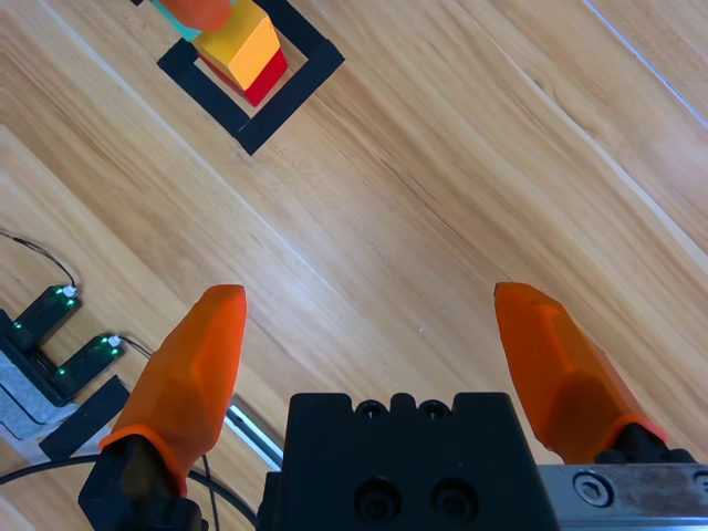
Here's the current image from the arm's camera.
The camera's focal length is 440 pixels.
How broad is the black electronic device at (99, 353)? 2.3 centimetres.
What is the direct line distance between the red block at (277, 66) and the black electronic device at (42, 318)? 26.2 centimetres.
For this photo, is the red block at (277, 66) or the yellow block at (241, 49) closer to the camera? The yellow block.
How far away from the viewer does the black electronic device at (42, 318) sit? 33.3 centimetres.
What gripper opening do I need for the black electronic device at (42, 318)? 2.7 centimetres.
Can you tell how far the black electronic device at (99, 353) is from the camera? 33.4 centimetres.
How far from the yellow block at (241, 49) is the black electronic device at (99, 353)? 24.8 centimetres.
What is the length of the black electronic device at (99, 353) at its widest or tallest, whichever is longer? 5.7 centimetres.
